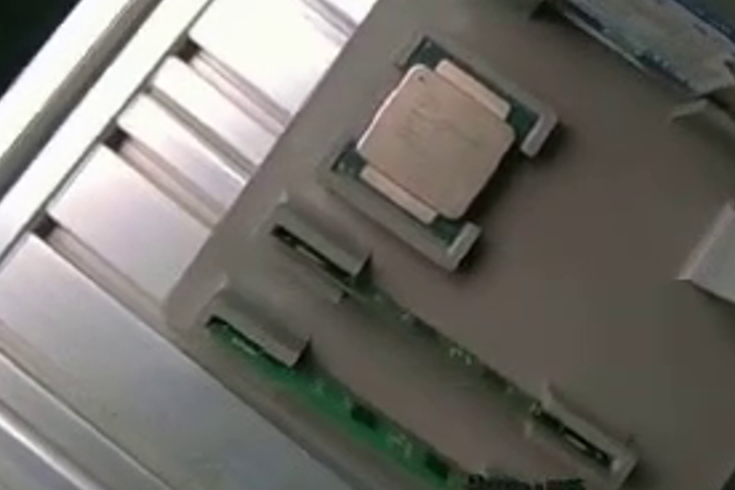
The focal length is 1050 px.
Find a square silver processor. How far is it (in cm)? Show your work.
Pixel: (435, 147)
Edge pixels: (393, 202), (478, 83)
Span in the image = sqrt((478 - 393)**2 + (202 - 83)**2) = 146 px
True span ~ 4.9 cm
Distance from the camera = focal length * true span / span in the image = 1050 * 4.9 / 146 = 35.2 cm
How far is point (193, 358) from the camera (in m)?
0.37
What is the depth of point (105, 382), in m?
0.37
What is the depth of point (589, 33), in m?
0.36
